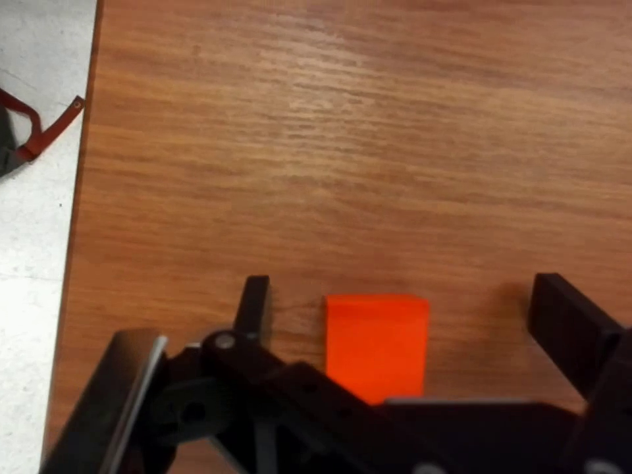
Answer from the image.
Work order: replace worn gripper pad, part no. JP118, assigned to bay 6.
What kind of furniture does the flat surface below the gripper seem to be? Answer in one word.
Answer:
Table
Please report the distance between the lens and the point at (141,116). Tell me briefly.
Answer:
Approximately 176mm.
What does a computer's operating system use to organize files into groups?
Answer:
Folders, or directories
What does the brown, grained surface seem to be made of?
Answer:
Wood or wood laminate
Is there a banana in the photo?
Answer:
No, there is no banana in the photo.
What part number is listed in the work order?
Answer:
JP118
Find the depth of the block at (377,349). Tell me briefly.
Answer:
Its depth is about 154mm.
